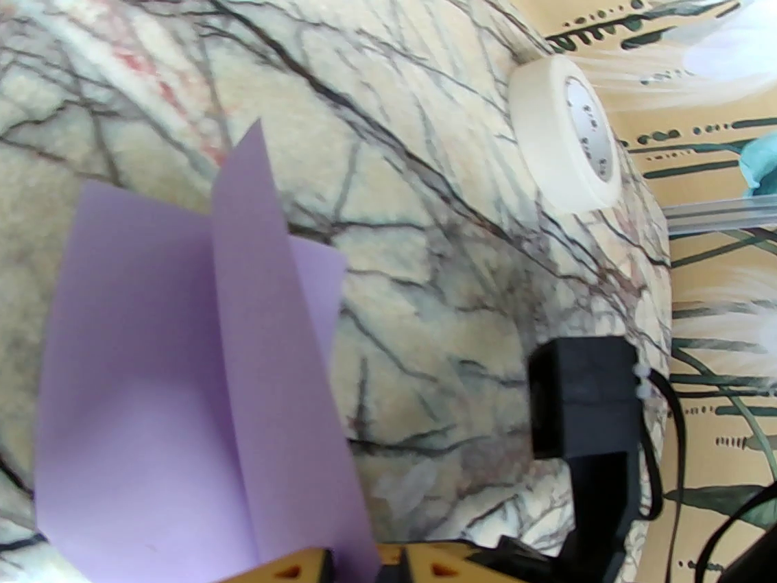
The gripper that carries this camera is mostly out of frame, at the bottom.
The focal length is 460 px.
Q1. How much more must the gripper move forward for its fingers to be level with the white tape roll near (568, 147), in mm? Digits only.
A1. 202

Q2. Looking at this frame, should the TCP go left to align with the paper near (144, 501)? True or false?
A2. true

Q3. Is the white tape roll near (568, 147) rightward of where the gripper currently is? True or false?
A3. true

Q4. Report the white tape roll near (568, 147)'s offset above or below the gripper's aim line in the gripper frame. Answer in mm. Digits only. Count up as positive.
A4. 76

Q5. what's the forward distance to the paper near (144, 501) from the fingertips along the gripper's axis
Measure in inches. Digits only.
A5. 1.0

